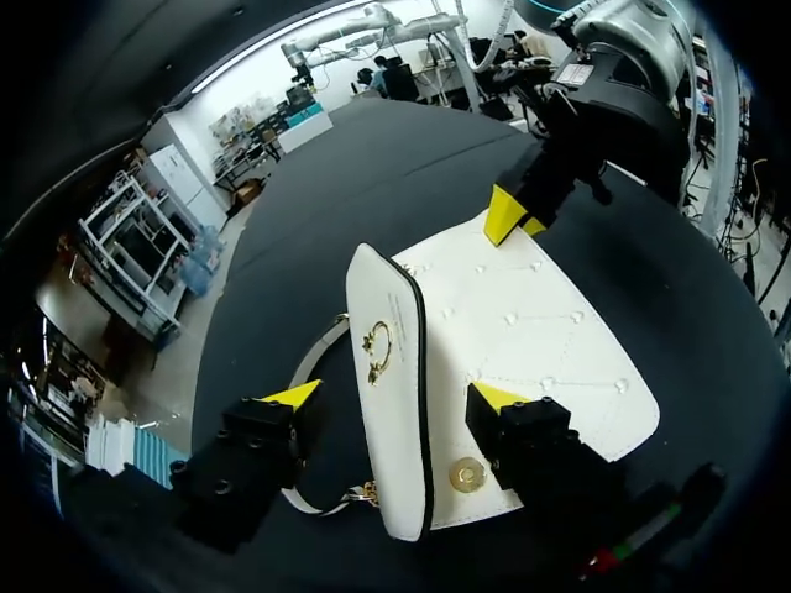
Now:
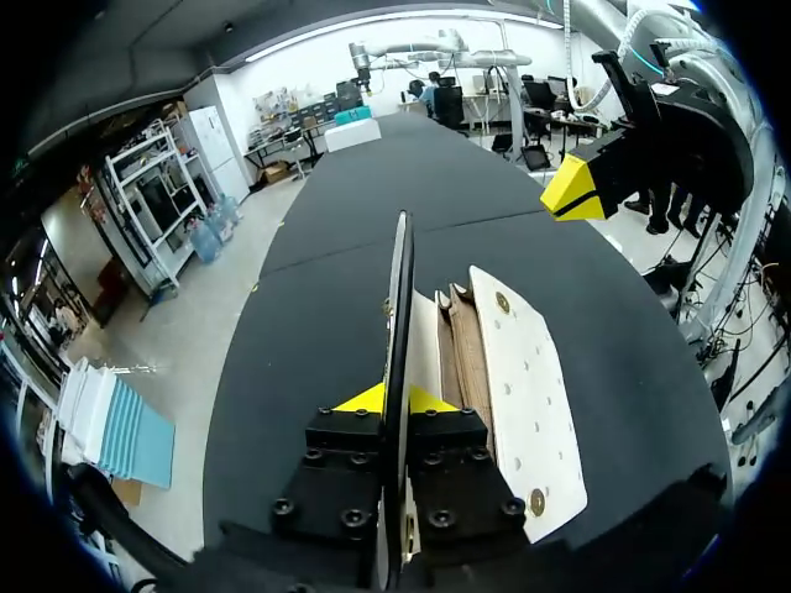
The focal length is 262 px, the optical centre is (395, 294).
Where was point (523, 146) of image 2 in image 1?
[481, 103]
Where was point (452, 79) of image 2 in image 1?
[398, 59]
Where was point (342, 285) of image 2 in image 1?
[299, 261]
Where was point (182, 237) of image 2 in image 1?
[172, 278]
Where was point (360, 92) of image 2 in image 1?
[310, 93]
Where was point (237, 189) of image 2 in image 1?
[214, 217]
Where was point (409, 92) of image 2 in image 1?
[359, 81]
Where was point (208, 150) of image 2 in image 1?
[176, 187]
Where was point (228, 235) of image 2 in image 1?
[215, 263]
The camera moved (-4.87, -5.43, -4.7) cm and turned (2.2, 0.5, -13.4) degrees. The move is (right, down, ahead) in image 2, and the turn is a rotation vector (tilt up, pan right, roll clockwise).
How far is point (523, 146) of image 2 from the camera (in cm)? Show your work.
Same point in image 1: (481, 103)
Lens distortion: too large to triangulate
Depth by eye: about 165.0 cm
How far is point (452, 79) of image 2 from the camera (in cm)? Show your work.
Same point in image 1: (398, 59)
Lens distortion: too large to triangulate
Depth by eye: about 320.6 cm
